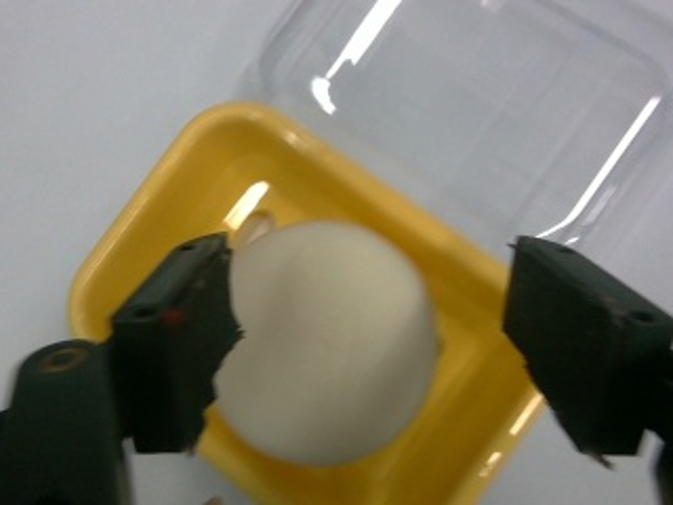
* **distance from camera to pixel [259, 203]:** 0.172 m
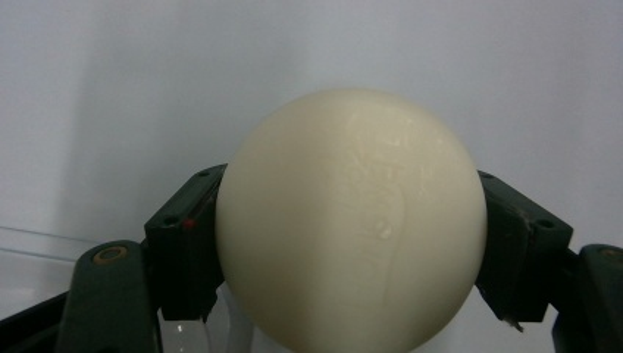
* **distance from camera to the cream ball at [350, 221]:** 0.066 m
